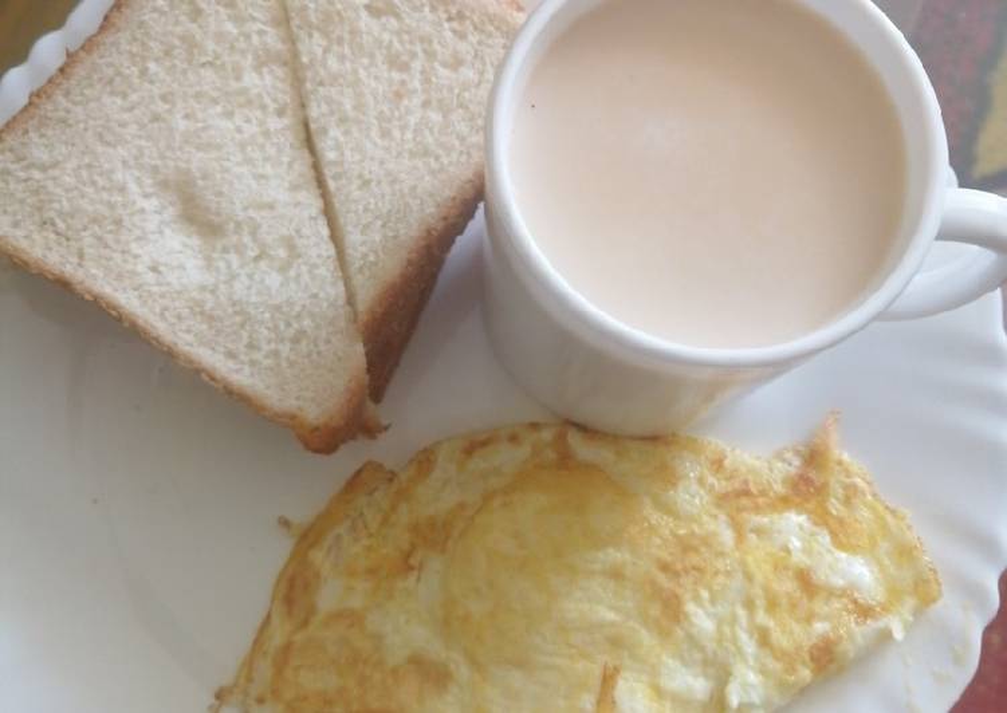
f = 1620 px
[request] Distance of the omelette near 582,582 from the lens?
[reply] Approximately 13.2 in
